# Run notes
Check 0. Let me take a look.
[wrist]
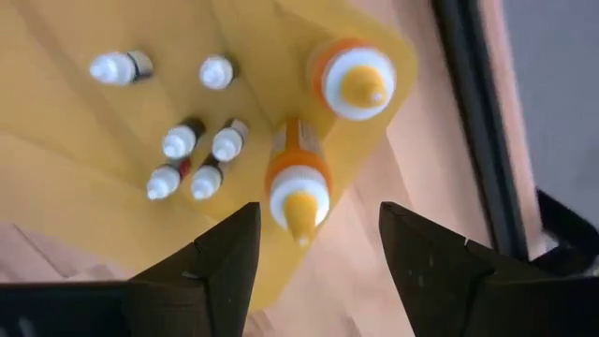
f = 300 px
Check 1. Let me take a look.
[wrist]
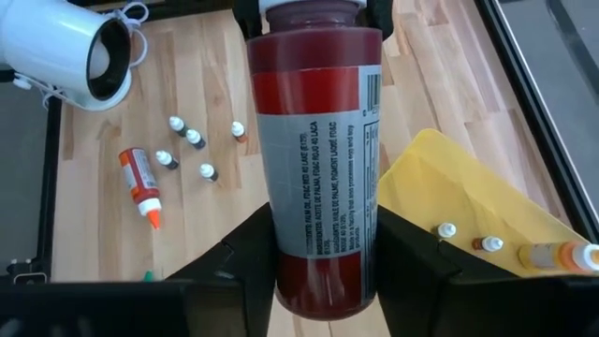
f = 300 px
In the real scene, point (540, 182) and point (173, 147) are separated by 0.55 m, point to point.
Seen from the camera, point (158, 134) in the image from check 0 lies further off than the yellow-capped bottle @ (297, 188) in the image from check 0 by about 0.09 m.
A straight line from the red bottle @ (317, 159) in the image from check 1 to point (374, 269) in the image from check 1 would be 0.04 m long.
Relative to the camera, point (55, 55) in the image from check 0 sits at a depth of 0.20 m.
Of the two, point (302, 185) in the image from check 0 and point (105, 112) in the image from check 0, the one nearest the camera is point (302, 185) in the image from check 0.
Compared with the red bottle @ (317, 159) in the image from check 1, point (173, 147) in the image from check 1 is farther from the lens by 0.39 m.
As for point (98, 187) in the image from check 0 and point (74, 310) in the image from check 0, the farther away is point (98, 187) in the image from check 0.
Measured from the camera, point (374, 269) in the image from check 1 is 0.09 m away.
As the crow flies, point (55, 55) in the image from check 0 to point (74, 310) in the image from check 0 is 0.24 m.
